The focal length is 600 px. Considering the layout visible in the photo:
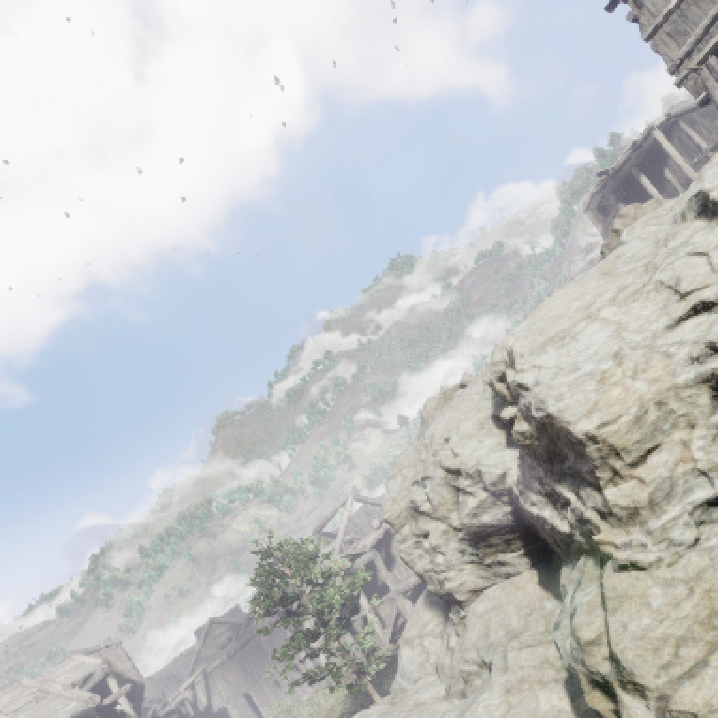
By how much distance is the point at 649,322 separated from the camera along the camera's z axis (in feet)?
22.8

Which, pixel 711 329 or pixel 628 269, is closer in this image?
pixel 711 329

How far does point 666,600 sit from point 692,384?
2.32 metres

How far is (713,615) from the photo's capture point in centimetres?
528

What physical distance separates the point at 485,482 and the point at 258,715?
40825 mm

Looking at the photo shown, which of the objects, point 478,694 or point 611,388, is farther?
point 478,694

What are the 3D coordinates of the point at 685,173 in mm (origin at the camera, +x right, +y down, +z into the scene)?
(17313, -9683, 30652)

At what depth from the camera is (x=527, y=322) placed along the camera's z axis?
8.90 meters

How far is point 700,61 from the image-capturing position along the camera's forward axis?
42.3 feet

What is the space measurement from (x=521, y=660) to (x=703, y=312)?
6.48 meters

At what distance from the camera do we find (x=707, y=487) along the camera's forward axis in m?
5.83

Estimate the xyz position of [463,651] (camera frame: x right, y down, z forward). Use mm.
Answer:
(2125, 5882, 11394)

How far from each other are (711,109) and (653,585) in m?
33.0

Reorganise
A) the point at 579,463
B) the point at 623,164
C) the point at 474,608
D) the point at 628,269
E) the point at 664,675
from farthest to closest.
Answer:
the point at 623,164 > the point at 474,608 > the point at 628,269 > the point at 579,463 > the point at 664,675

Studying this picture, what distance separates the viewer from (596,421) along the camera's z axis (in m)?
6.30

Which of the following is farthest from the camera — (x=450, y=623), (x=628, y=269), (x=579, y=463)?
(x=450, y=623)

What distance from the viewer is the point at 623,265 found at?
26.4ft

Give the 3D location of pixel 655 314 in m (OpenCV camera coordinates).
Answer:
(3.61, -0.52, 6.94)

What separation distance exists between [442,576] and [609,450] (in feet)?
24.1

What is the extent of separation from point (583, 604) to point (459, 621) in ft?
23.0

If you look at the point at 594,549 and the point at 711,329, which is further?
the point at 594,549

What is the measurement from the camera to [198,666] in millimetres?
47653

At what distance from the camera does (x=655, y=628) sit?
5494 mm
